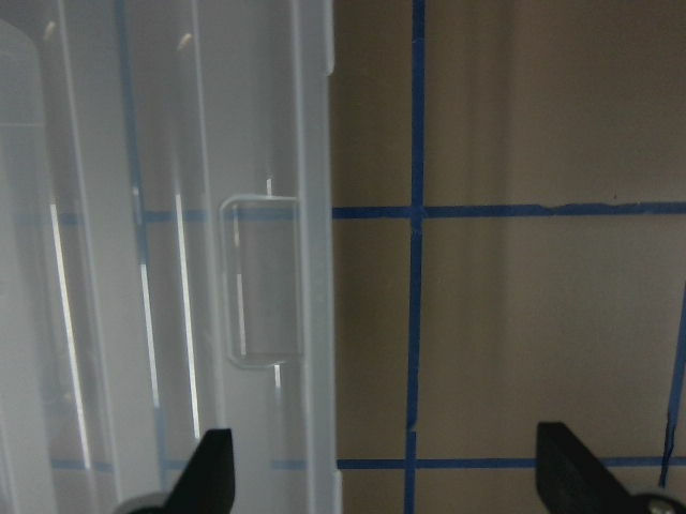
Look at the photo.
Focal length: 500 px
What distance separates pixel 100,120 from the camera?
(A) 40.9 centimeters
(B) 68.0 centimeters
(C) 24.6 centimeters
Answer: (A)
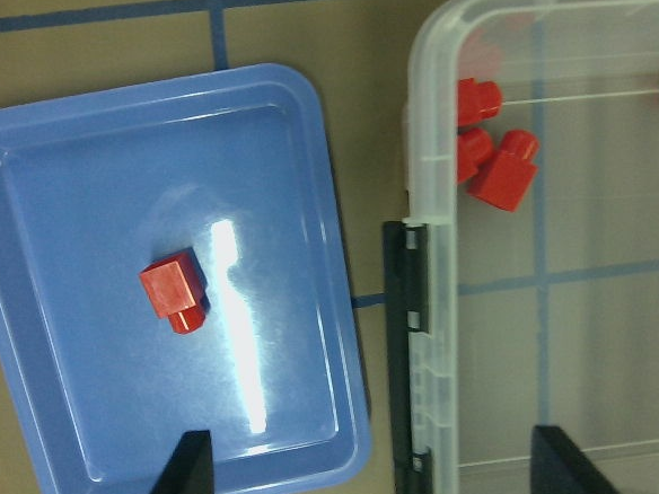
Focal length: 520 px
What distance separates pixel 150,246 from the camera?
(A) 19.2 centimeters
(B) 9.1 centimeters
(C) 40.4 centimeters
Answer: (C)
